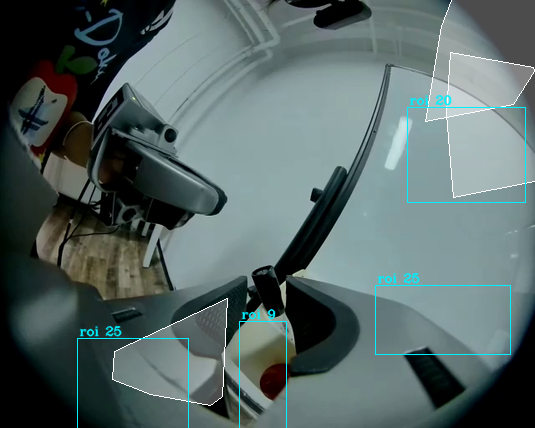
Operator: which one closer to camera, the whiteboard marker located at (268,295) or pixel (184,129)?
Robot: the whiteboard marker located at (268,295)
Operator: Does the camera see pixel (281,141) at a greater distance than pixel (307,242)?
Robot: yep
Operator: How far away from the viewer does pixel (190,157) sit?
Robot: 118.8 cm
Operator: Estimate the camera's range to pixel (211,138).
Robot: 110.4 cm
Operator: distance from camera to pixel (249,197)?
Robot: 67.8 cm
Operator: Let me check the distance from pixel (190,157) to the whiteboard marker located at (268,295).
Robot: 154.5 cm
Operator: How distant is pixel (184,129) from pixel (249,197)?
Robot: 114.7 cm
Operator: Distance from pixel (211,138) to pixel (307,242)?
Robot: 137.9 cm
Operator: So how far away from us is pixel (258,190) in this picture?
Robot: 66.3 cm
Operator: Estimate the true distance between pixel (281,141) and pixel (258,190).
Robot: 33.1 cm
